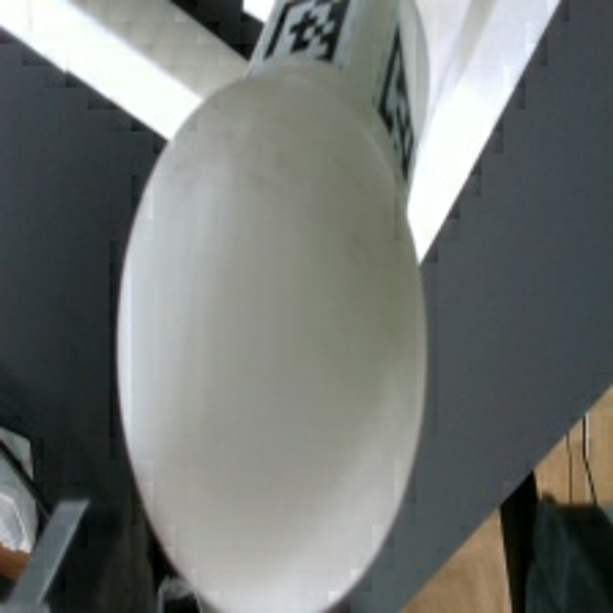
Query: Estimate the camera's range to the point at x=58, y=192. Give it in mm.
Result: 263 mm
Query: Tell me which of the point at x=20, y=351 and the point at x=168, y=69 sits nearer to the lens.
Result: the point at x=168, y=69
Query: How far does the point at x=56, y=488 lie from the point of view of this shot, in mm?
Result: 427 mm
